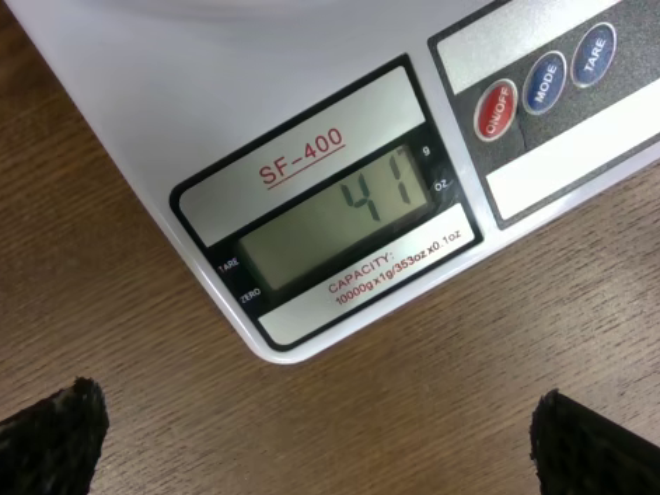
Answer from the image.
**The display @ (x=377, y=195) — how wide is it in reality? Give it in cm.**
1.7 cm

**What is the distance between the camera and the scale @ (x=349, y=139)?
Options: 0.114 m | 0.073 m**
0.114 m

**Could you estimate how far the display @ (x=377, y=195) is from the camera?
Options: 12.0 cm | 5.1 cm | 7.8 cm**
12.0 cm

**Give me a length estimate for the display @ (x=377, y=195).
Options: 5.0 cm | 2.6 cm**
5.0 cm

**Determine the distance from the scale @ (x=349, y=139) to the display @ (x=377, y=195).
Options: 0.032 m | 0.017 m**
0.017 m

